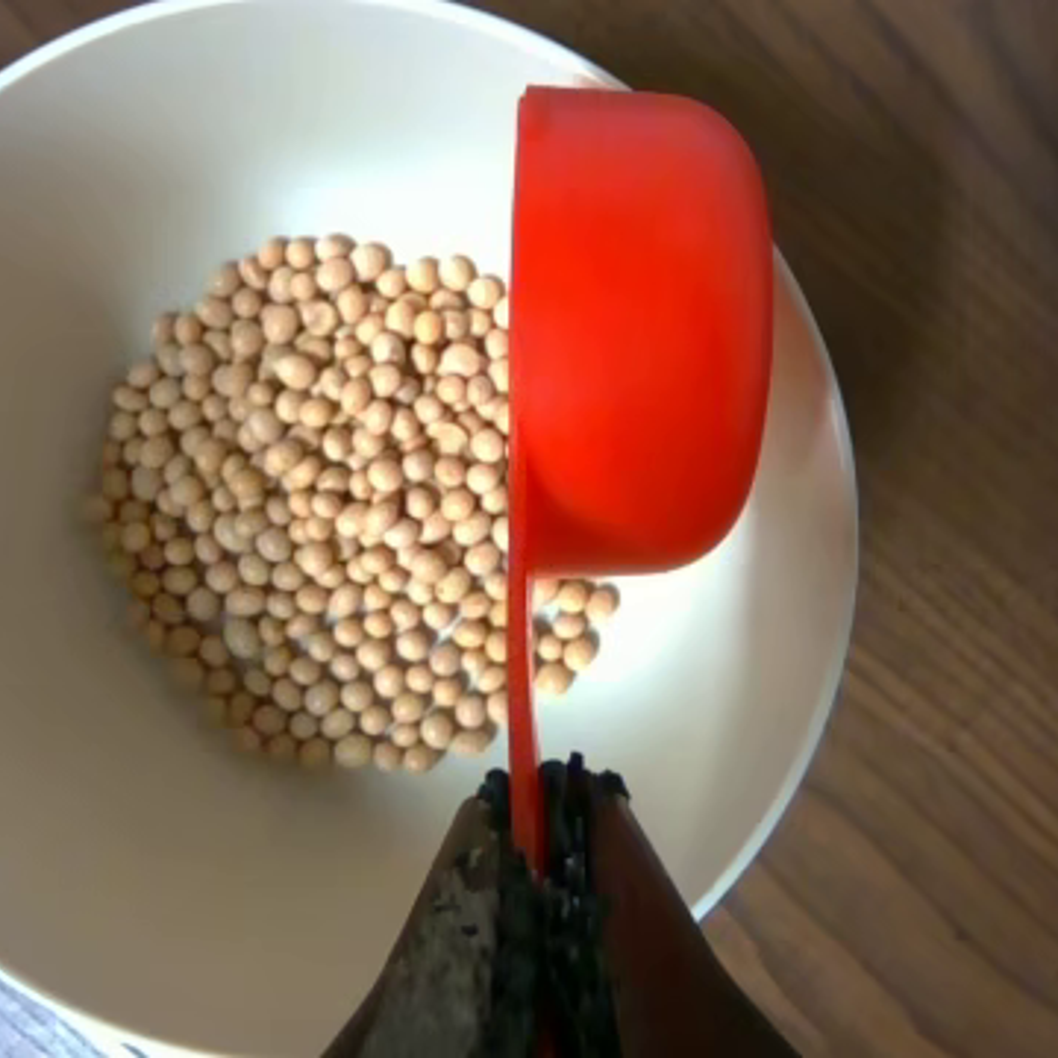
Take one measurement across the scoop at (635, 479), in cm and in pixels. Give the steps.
True size ≈ 2.7 cm
Edge pixels: (511, 478), (752, 480)
Size in pixels = √((752 - 511)² + (480 - 478)²) = 241 px
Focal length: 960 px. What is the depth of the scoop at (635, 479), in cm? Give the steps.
Depth = focal length × true size / size in pixels = 960 × 2.7 / 241 = 10.8 cm
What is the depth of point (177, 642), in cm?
20.4
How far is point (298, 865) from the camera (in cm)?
18.9
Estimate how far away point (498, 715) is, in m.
0.205
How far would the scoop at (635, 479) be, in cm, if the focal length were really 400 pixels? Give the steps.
Depth = focal length × true size / size in pixels = 400 × 2.7 / 241 = 4.5 cm
